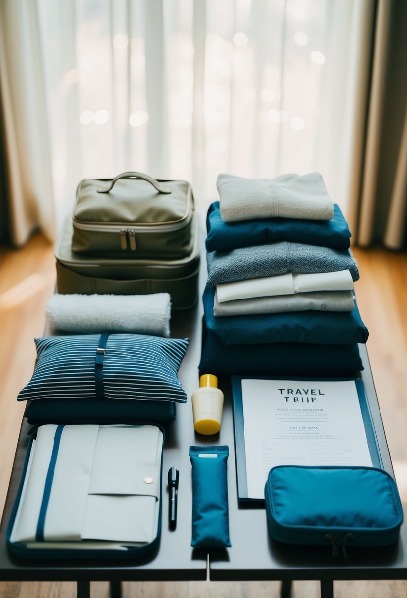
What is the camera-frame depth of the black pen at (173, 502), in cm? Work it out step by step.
Opposite edges: (173, 466), (173, 531)
Actual size parallel to the image plane ~ 11.3 cm
Size in the image = 531 - 466 = 65 px
Focal length ~ 600 px
Depth = focal length * actual size / size in the image = 600 * 11.3 / 65 = 104.3 cm
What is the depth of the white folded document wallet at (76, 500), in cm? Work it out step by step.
Opposite edges: (13, 505), (161, 505)
Actual size parallel to the image plane ~ 25.3 cm
Size in the image = 161 - 13 = 148 px
Depth = focal length * actual size / size in the image = 600 * 25.3 / 148 = 102.6 cm
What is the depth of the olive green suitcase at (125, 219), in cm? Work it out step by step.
Opposite edges: (72, 215), (193, 214)
Actual size parallel to the image plane ~ 29.3 cm
Size in the image = sqrt((193 - 72)**2 + (215 - 214)**2) = 121 px
Depth = focal length * actual size / size in the image = 600 * 29.3 / 121 = 145.3 cm
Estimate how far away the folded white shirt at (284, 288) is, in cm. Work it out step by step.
Opposite edges: (216, 292), (352, 279)
Actual size parallel to the image plane ~ 28.6 cm
Size in the image = sqrt((352 - 216)**2 + (292 - 279)**2) = 137 px
Depth = focal length * actual size / size in the image = 600 * 28.6 / 137 = 125.3 cm
